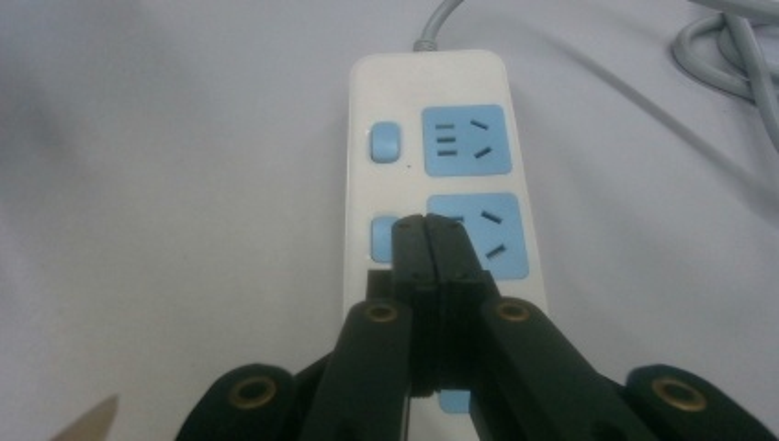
Q1. How far into the scene is the blue switch near column 384, row 131, counting from the camera (millimeters)?
A1. 165 mm

Q2. Let me know the depth of the power strip. (Unit: millimeters)
A2. 164 mm

